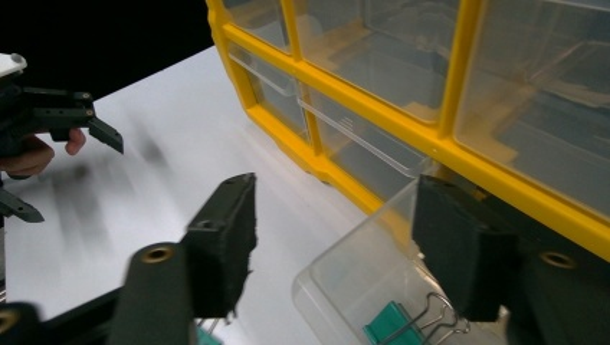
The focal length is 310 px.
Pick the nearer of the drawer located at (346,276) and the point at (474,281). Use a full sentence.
Of the point at (474,281) and the drawer located at (346,276), the one nearer the lens is the point at (474,281).

